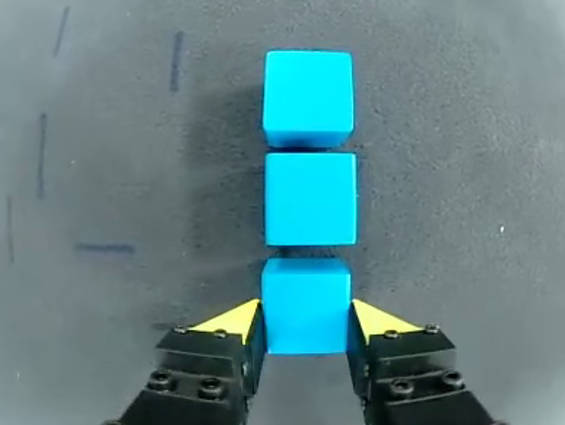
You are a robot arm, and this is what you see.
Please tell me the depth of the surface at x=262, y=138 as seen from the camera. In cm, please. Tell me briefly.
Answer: About 13 centimetres.
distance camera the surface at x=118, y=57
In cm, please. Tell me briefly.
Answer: 13 centimetres from the camera.
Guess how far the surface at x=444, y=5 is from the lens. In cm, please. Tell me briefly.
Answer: About 12 centimetres from the camera.
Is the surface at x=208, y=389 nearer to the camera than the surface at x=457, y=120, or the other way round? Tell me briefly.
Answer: Closer: the surface at x=208, y=389
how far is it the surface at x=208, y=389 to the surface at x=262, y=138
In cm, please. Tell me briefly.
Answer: Straight line: 10 centimetres.
